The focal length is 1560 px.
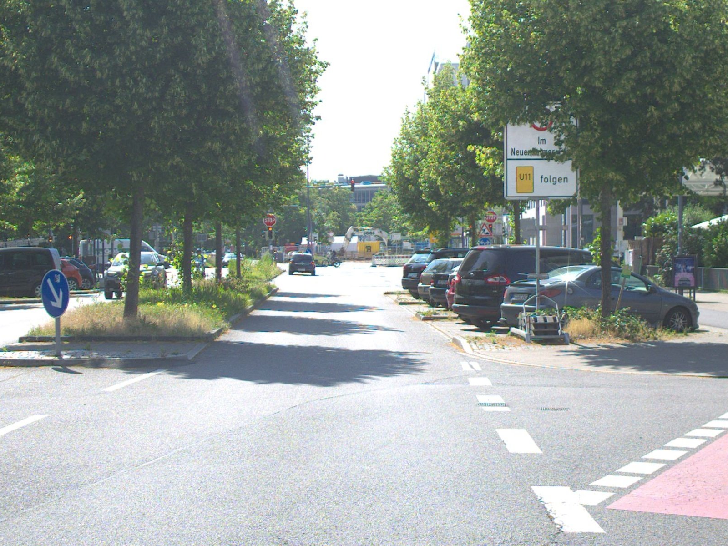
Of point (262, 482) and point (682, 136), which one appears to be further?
point (682, 136)

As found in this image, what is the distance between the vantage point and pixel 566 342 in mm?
25377

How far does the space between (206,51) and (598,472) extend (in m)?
14.9

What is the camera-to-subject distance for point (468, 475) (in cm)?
1048

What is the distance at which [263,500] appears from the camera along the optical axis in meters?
9.34

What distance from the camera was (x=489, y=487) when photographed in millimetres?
9984

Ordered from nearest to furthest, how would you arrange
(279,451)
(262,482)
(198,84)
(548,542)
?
(548,542) < (262,482) < (279,451) < (198,84)

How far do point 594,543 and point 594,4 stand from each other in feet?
57.7

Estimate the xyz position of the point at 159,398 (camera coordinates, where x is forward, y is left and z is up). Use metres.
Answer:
(15.43, 2.03, -1.23)

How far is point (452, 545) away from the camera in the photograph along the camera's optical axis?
26.7 ft

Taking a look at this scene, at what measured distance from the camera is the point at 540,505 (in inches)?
369

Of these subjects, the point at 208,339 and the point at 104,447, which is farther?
the point at 208,339

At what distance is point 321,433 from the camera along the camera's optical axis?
12.6 meters

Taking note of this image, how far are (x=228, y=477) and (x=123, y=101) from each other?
603 inches

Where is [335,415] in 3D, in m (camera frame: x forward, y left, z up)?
(14.05, 0.26, -1.27)

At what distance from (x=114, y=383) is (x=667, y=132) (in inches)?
463

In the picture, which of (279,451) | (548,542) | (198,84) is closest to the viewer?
(548,542)

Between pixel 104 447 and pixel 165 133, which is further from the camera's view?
pixel 165 133

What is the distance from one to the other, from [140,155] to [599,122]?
24.7 feet

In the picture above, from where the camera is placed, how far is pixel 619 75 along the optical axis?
24643mm

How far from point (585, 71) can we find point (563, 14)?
1.00 meters

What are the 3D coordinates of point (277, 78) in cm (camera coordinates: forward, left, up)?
(2512, 140, 312)

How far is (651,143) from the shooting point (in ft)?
85.0
